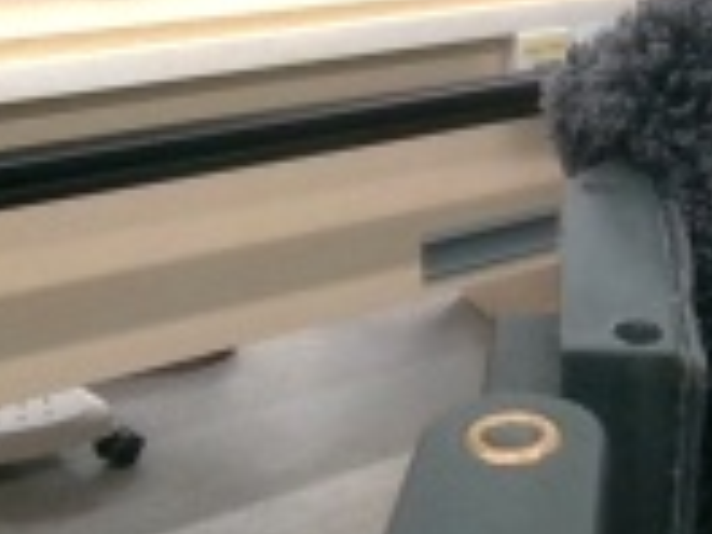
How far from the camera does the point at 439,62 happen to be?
4.672ft

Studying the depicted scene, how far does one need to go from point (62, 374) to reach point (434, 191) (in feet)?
1.608

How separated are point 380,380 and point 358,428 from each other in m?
0.146

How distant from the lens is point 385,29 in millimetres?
1373

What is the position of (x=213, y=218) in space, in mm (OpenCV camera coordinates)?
(-158, -59, 1426)

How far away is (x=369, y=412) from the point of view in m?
1.927

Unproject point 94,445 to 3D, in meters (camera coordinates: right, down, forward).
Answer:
(-0.366, 0.256, 1.834)

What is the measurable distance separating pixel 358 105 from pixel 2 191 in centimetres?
30.1

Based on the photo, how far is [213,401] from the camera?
1.992 m

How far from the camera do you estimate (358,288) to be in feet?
5.044

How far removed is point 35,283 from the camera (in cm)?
137.1

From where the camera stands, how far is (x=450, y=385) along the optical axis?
78.28 inches

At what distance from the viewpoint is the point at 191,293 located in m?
1.448

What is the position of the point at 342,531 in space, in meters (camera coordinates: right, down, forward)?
(-0.010, 0.360, 1.667)

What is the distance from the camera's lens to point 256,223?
4.750 ft

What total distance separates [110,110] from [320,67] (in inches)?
9.33
